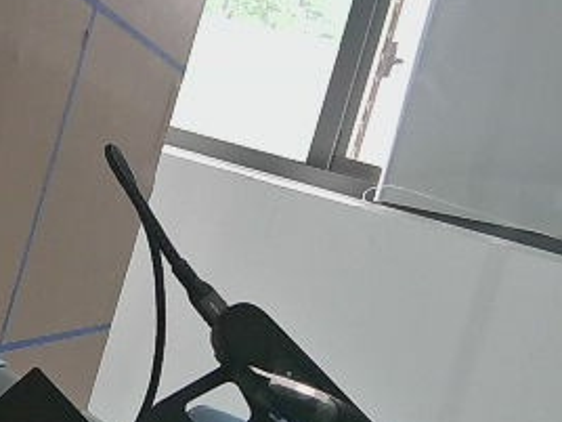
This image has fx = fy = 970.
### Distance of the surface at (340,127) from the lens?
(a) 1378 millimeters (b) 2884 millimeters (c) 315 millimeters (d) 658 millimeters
(b)

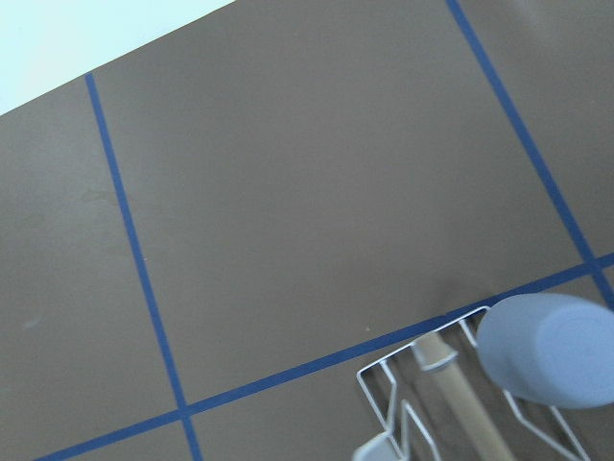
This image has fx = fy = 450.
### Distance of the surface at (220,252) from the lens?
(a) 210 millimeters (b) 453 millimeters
(b)

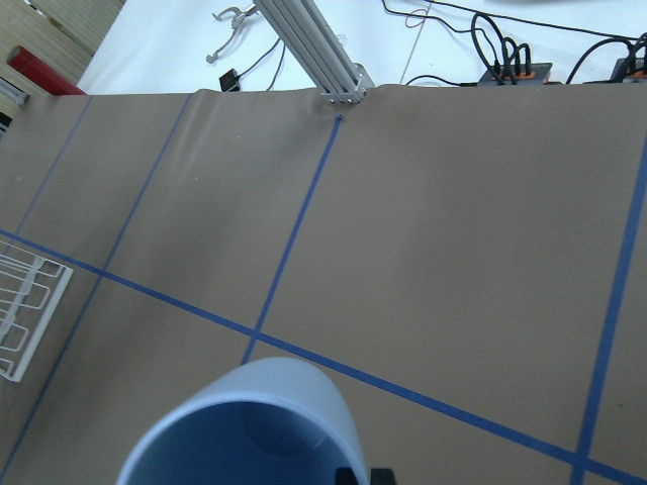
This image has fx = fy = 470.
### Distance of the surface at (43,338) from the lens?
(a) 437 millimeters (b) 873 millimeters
(b)

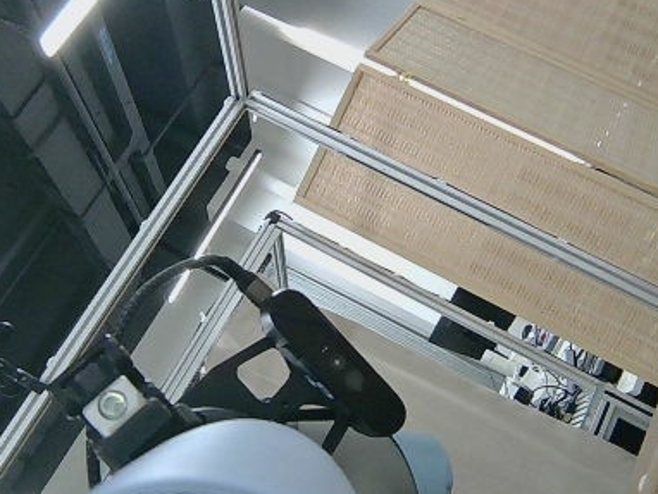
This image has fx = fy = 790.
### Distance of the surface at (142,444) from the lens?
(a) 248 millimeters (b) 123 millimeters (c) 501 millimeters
(a)

